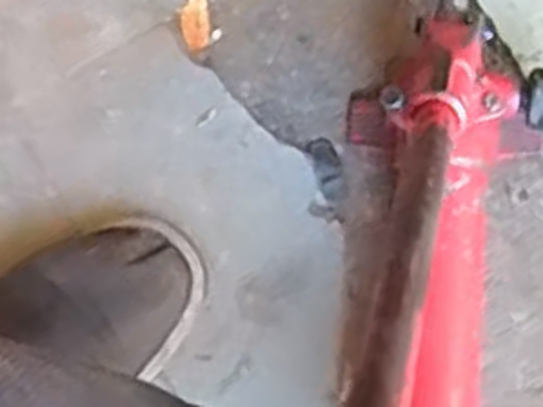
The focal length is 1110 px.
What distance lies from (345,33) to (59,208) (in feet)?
0.731

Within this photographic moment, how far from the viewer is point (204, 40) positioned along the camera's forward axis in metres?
0.766

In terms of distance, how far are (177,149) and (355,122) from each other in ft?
0.393

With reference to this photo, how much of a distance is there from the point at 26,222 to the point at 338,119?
215mm

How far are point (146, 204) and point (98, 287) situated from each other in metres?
0.080

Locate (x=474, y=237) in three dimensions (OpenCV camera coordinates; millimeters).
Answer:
(124, 21, 669)

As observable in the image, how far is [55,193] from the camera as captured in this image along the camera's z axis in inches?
29.88

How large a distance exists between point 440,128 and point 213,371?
269mm

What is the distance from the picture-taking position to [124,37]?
2.526 ft

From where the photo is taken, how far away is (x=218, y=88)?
754 mm

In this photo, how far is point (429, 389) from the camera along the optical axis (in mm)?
634

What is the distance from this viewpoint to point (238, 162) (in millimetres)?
741

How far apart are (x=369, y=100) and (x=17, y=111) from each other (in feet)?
0.779

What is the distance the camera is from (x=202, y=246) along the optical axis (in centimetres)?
73.7

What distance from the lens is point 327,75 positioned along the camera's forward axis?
756 mm

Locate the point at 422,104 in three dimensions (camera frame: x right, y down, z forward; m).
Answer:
(0.074, -0.049, 0.544)

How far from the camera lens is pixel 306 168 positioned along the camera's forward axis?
0.737m

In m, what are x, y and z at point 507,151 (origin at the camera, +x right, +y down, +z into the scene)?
(0.155, -0.034, 0.719)
